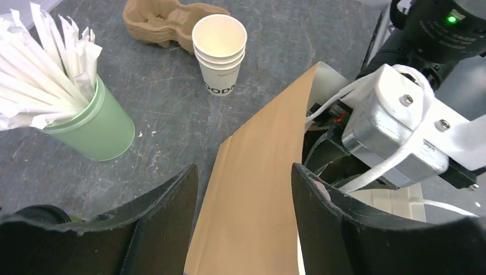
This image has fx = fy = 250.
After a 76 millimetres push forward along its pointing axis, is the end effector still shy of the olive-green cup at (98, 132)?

yes

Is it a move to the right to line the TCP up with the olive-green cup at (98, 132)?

no

